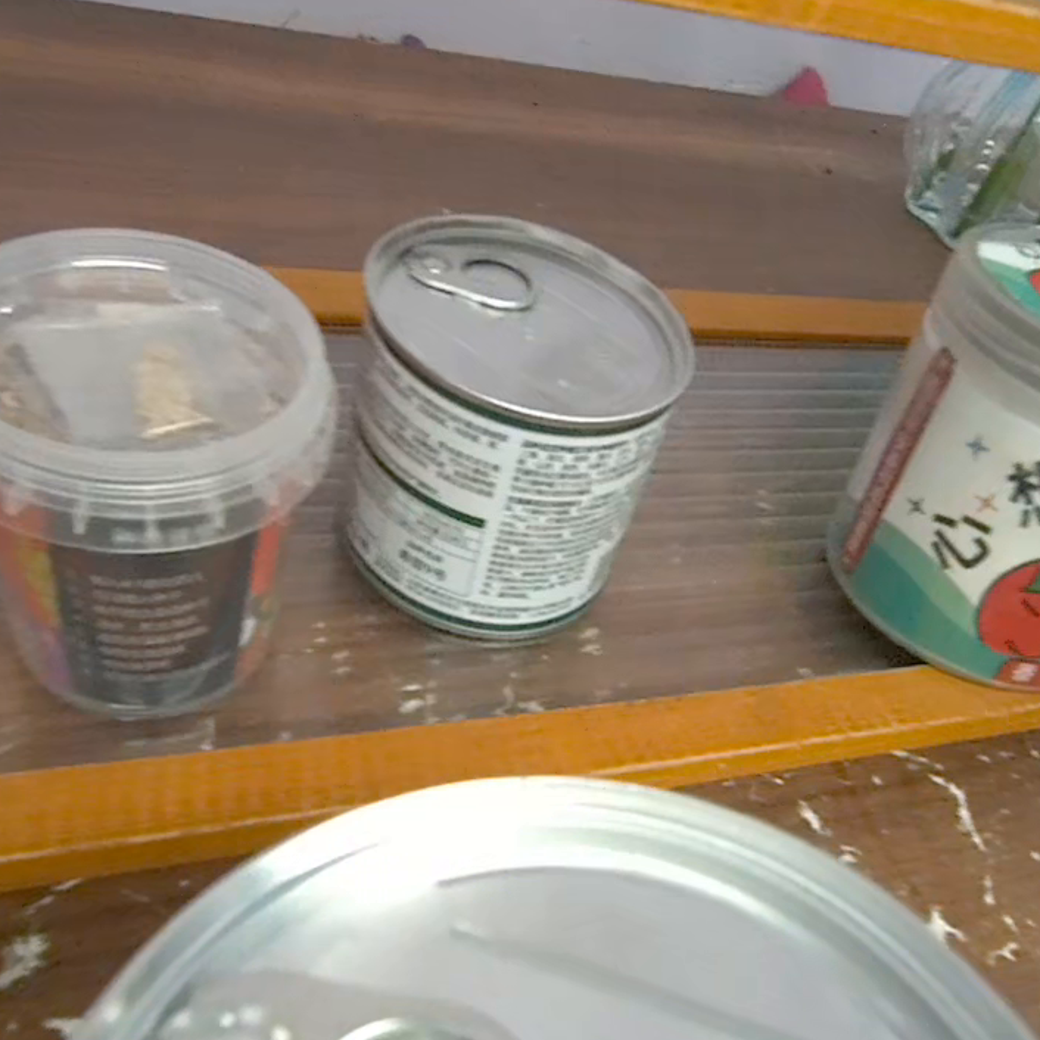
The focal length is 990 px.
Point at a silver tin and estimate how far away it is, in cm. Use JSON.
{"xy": [522, 416], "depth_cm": 20.2}
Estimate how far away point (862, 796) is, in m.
0.264
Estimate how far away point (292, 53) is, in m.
0.468
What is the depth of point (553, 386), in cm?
20.9
